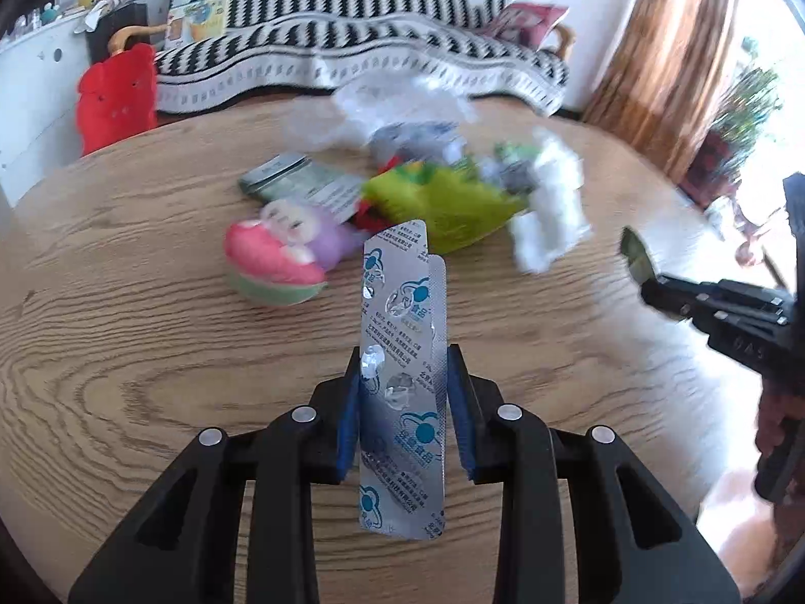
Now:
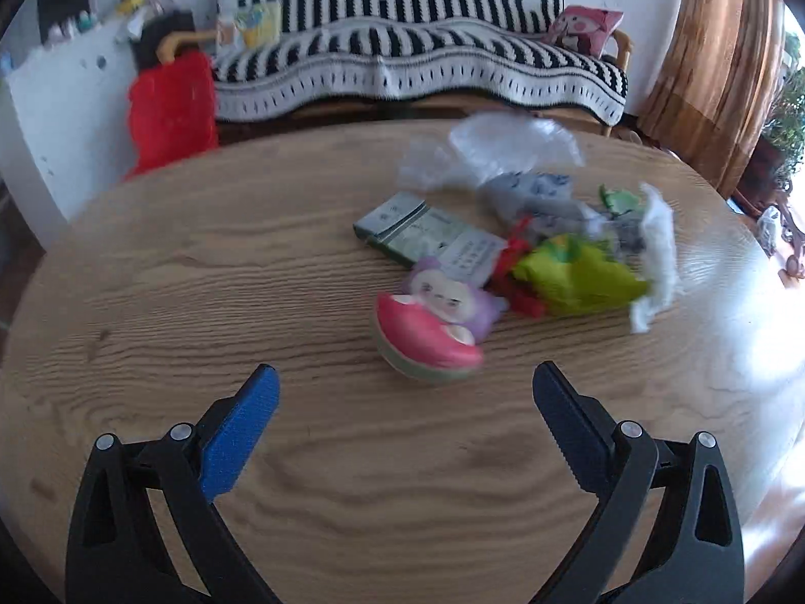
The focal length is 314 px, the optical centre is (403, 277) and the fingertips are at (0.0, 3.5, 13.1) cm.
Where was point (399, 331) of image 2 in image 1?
[237, 249]
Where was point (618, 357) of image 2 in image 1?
[509, 296]
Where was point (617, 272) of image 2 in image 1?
[478, 191]
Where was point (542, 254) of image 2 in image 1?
[391, 176]
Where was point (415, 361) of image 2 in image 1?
[251, 278]
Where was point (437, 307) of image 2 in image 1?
[281, 230]
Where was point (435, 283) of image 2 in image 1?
[283, 209]
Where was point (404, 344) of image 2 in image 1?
[240, 261]
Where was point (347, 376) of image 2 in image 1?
[210, 308]
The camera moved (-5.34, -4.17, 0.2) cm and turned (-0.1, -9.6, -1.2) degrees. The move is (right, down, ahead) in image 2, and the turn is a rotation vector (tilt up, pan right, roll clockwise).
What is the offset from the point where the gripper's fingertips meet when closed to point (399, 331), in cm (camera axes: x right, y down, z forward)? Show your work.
Same point in image 1: (237, 249)
Lens distortion: too large to triangulate
Depth ≈ 14.7 cm
Right of the camera = (x − centre x) × depth / focal length = (399 − 403) × 14.7 / 314 = -0.2 cm
Down from the camera = (y − centre y) × depth / focal length = (331 − 277) × 14.7 / 314 = 2.5 cm
Offset = (right, down, depth) − fingertips = (-0.2, 2.5, 14.7) − (0.0, 3.5, 13.1) = (-0.2, -1.0, 1.6) cm
Between the fingers? no
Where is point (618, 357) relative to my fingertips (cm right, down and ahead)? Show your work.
Same point in image 1: (509, 296)
Lens distortion: too large to triangulate
Depth ≈ 17.6 cm
Right of the camera ≈ 15.0 cm
Down from the camera ≈ 5.6 cm
Offset = (right, down, depth) − fingertips = (15.0, 5.6, 17.6) − (0.0, 3.5, 13.1) = (15.0, 2.1, 4.5) cm
Between the fingers? no
